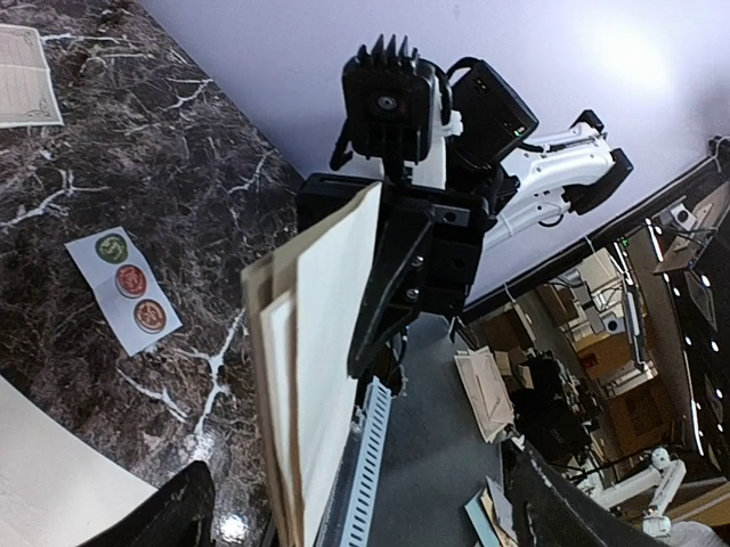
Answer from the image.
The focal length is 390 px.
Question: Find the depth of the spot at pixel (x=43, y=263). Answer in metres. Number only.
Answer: 0.246

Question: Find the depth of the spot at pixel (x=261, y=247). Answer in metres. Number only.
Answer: 0.485

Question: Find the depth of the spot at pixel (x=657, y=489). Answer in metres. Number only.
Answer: 0.631

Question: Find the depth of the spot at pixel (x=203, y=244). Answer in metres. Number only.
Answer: 0.408

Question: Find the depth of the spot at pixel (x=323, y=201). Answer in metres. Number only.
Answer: 0.193

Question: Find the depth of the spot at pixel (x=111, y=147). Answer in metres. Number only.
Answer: 0.357

